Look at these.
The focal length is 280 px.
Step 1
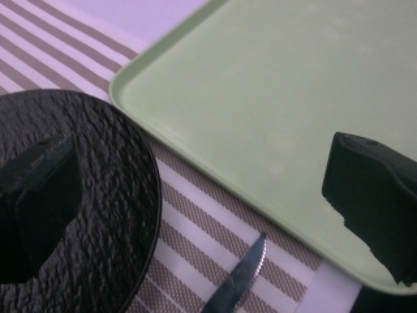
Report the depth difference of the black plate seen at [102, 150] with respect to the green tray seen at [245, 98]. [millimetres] -45 mm
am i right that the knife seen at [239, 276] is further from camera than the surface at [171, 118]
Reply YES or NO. NO
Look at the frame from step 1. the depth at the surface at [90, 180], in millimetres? 195 mm
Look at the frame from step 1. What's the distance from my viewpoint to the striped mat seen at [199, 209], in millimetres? 200 mm
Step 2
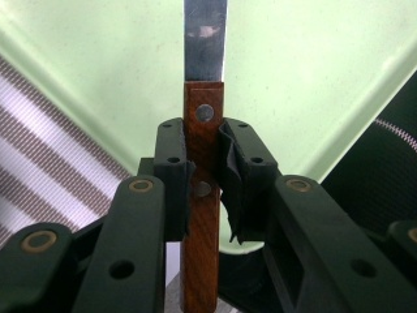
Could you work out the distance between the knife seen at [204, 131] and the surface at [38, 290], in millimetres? 64 mm
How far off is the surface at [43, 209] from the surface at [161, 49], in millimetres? 107 mm
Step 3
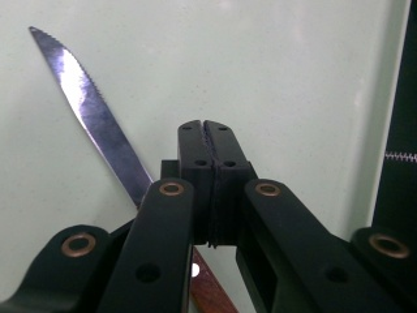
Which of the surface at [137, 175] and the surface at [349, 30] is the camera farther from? The surface at [349, 30]
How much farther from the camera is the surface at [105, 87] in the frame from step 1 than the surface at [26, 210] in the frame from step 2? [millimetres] 117 mm
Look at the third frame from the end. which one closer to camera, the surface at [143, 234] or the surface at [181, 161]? The surface at [143, 234]
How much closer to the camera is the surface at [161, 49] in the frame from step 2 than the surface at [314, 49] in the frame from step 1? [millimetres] 131 mm
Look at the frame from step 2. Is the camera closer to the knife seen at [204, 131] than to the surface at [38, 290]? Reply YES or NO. NO
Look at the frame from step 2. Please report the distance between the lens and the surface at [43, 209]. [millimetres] 142 mm
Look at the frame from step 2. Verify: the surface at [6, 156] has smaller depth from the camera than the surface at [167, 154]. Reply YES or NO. NO
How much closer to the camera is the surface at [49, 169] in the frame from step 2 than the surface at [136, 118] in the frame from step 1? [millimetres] 87 mm
